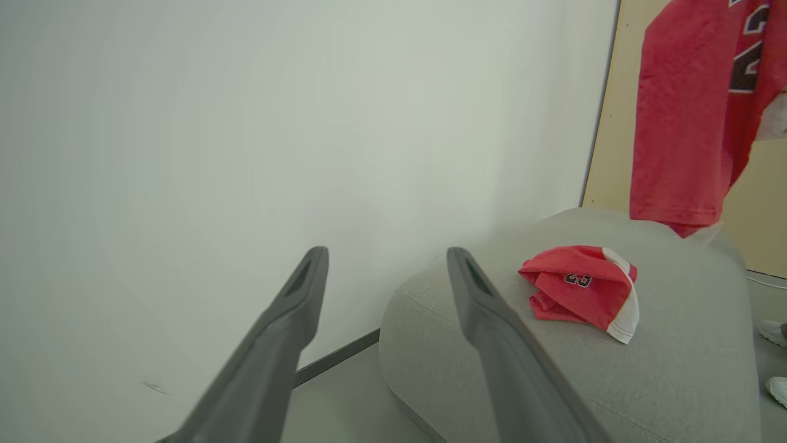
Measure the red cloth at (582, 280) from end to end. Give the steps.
Real size ~ 12.3 cm
Edges: (571, 320), (592, 246)
Apparent size = sqrt((592 - 571)**2 + (320 - 246)**2) = 77 px
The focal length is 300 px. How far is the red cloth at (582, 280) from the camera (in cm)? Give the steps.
Distance from the camera = focal length * real size / apparent size = 300 * 12.3 / 77 = 47.9 cm
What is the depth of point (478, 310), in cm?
7.5
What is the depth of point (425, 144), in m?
0.919
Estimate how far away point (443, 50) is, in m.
0.856
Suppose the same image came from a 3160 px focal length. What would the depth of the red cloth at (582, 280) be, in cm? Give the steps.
Distance from the camera = focal length * real size / apparent size = 3160 * 12.3 / 77 = 504.8 cm
